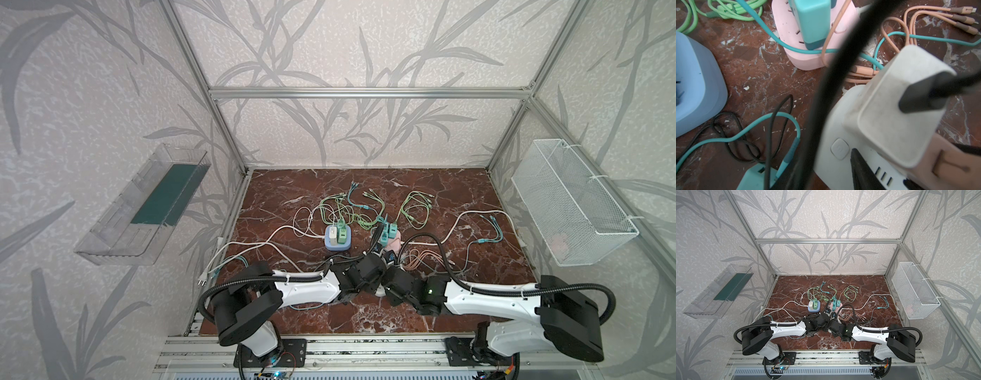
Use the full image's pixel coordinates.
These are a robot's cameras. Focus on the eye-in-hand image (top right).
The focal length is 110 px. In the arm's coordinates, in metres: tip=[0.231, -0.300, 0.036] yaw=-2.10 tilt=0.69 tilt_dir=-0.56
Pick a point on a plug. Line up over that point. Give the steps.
Plug: at (948, 164)
Going straight down, the gripper lands at: (826, 155)
Offset right in the picture ≈ 0.055 m
Offset up in the picture ≈ 0.009 m, after correcting for the viewing angle (in raw pixels, the point is below the landing spot)
Picture right, in the arm's axes = (cos(yaw), sin(yaw)) = (cos(-2.10), sin(-2.10)) = (-0.505, -0.863)
Picture up, in the arm's axes = (-sin(yaw), cos(yaw)) = (0.863, -0.505)
Move = offset right × picture right + offset up × picture up = 0.055 × (-0.505, -0.863) + 0.009 × (0.863, -0.505) = (-0.020, -0.052) m
New position = tip + move = (0.231, -0.300) + (-0.020, -0.052) = (0.211, -0.352) m
Distance to move = √((-0.020)² + (-0.052)²) = 0.056 m
Lined up before the move (within 0.02 m)? 0.056 ≥ 0.02, so no
